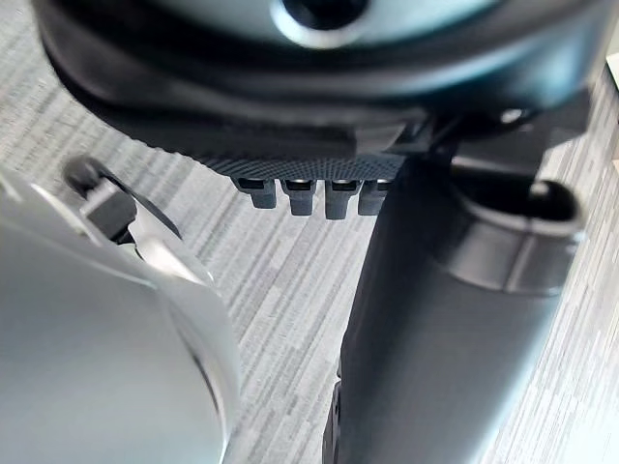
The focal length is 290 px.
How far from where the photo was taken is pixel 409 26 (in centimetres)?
3.8

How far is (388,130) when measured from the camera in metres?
0.05

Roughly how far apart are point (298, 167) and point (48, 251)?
0.486 ft

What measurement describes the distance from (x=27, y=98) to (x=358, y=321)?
24.99 inches

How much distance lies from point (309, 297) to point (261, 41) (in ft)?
2.18

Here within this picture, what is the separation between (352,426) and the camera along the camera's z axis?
0.216 ft

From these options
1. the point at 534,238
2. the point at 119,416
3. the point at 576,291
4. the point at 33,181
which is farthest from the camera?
the point at 576,291

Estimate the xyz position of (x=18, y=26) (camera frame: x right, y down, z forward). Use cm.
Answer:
(-46.1, -33.6, 41.3)

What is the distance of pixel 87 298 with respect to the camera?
146 mm

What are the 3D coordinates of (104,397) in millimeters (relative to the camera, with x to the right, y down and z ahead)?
(-101, 70, 134)

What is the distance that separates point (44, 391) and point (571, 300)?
176.9 centimetres

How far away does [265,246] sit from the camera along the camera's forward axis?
2.050ft

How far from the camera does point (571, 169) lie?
123.9 cm

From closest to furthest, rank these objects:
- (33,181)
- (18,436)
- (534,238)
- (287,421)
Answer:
1. (534,238)
2. (18,436)
3. (33,181)
4. (287,421)

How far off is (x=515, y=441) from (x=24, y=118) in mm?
1798

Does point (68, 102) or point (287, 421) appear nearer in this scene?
point (68, 102)

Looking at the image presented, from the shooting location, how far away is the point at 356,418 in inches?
2.52

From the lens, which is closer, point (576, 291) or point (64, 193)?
point (64, 193)

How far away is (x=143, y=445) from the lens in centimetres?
15.2

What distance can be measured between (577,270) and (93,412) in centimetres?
177.9

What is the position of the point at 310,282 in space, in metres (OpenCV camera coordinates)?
(-0.027, 0.084, 0.685)

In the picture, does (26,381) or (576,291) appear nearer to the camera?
(26,381)

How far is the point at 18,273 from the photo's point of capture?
0.12 m
